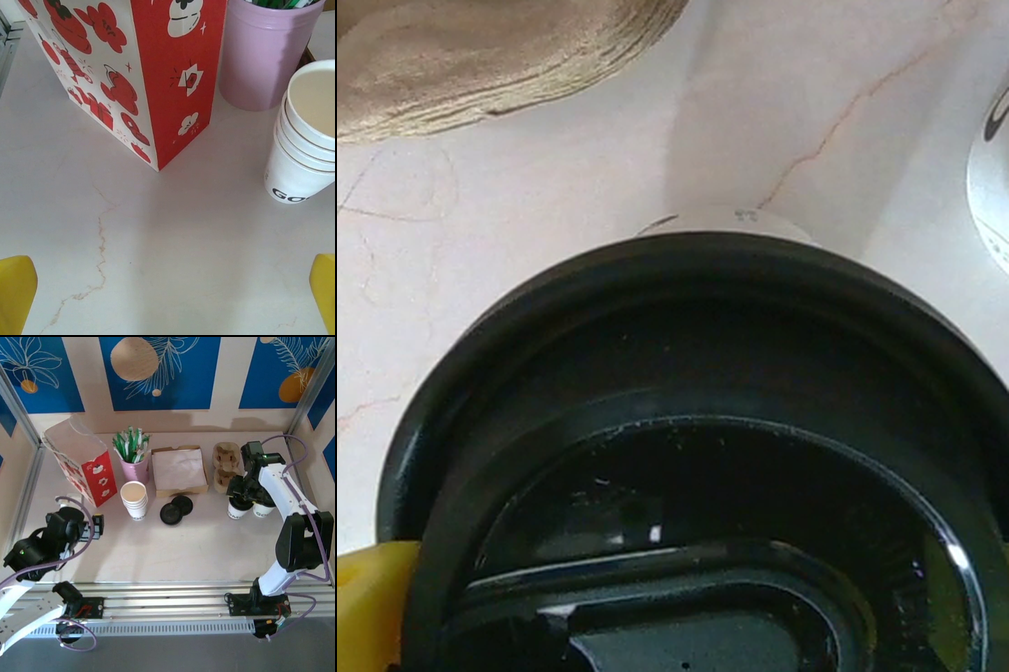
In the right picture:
what in-plane offset gets the end effector aligned with the small white black-lidded paper cup at pixel [724, 362] in the wrist cam view
[A] right: 0cm and down: 4cm
[B] right: 0cm and up: 4cm
Answer: B
